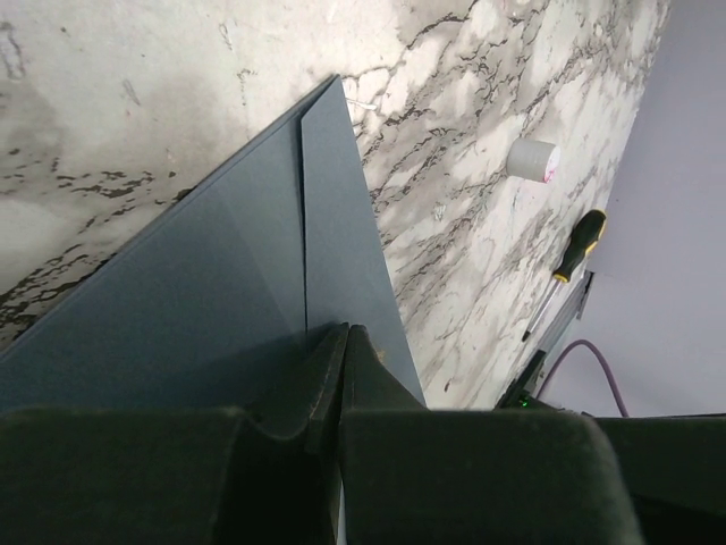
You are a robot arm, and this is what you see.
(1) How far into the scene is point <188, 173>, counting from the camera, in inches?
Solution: 3.4 inches
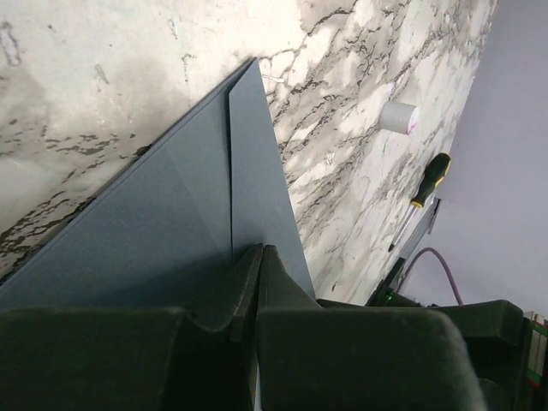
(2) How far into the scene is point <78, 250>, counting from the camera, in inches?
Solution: 3.1 inches
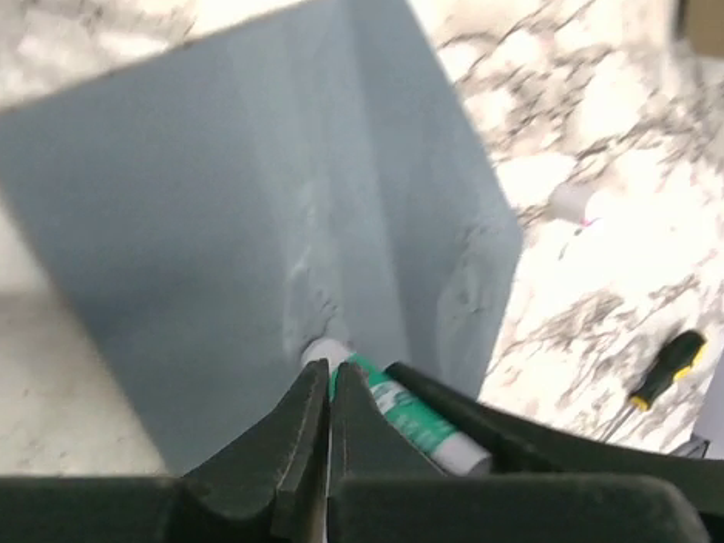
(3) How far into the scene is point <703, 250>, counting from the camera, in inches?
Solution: 19.3 inches
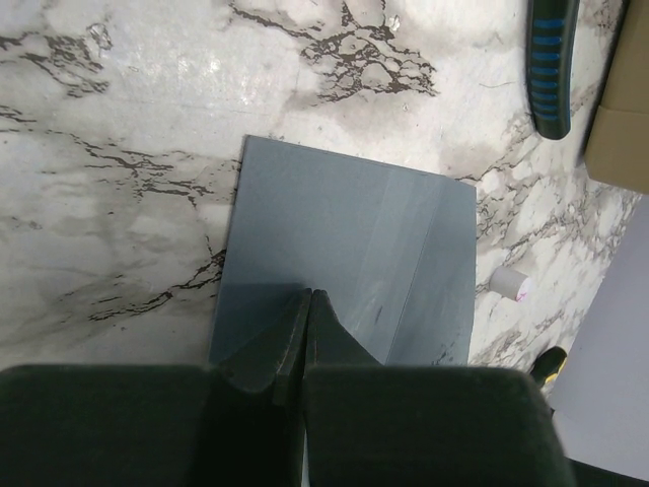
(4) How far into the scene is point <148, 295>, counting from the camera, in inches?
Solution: 4.4 inches
